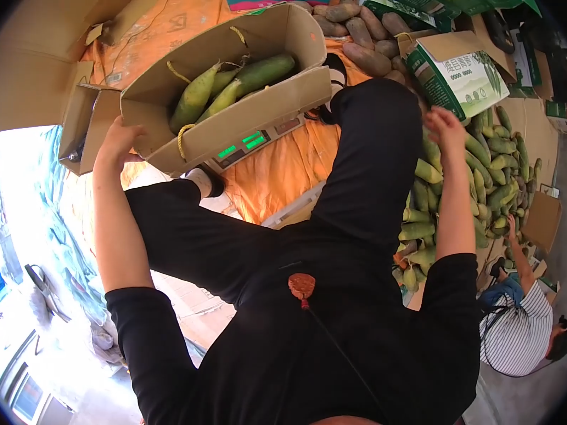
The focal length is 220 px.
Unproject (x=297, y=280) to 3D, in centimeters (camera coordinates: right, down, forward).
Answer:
(1.9, 8.9, 27.5)

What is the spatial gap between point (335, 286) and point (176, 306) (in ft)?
2.808

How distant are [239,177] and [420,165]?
0.621m

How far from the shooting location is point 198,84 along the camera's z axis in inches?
14.49

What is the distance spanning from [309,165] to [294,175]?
57 mm

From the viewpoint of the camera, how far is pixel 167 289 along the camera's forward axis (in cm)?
82.1

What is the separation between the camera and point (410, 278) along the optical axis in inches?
28.30

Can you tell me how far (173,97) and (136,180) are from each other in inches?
14.96

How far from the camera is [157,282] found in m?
0.807

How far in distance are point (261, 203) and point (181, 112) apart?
0.392 meters

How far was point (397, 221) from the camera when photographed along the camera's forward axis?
0.363 meters

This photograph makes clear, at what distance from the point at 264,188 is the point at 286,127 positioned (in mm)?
206

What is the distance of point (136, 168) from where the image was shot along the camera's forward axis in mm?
673

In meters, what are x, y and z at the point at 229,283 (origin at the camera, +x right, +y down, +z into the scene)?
(-0.102, 0.137, 0.392)

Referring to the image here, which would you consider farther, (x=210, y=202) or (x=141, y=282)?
(x=210, y=202)

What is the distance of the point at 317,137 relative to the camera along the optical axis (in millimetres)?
650

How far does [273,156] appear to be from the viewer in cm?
67.8

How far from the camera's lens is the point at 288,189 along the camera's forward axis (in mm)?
719

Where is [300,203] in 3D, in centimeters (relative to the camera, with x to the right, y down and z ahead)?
(5.5, -2.9, 68.7)
